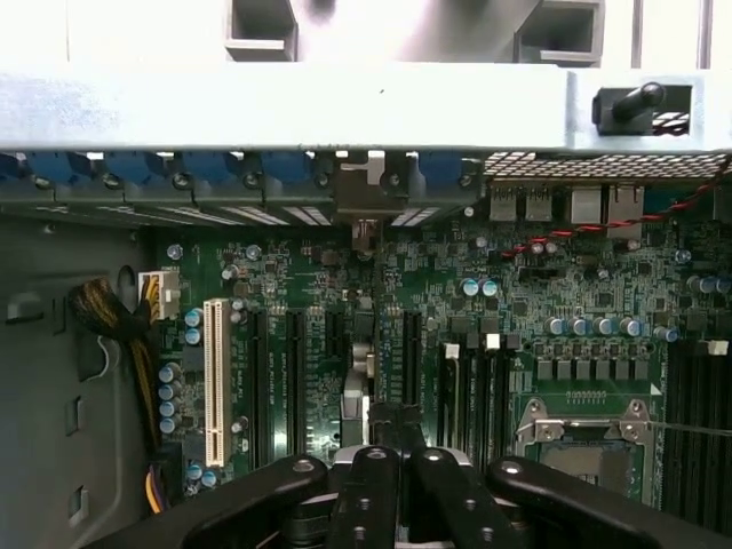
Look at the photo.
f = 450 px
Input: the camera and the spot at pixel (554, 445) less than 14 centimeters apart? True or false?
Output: False.
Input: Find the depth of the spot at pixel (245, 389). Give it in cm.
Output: I'd estimate 24 centimeters.
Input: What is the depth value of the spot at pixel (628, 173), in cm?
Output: That's 19 centimeters.
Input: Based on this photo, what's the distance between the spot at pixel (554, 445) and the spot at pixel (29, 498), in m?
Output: roughly 0.24 meters
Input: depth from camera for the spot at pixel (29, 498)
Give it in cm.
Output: It's about 16 centimeters away.
